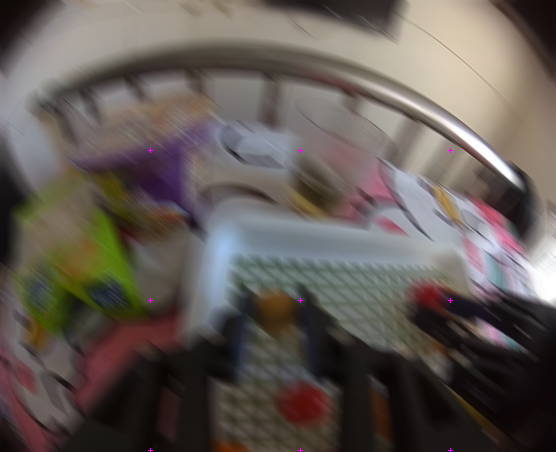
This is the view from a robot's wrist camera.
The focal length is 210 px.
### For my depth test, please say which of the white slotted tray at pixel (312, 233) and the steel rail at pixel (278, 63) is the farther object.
The steel rail

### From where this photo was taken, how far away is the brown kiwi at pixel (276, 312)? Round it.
11 cm

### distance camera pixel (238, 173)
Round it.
26 cm

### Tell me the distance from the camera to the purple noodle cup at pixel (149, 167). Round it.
12 cm

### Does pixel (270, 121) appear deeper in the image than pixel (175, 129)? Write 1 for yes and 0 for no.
1

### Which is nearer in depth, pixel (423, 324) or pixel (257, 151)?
Pixel (423, 324)

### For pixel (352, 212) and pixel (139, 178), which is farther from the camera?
Pixel (352, 212)

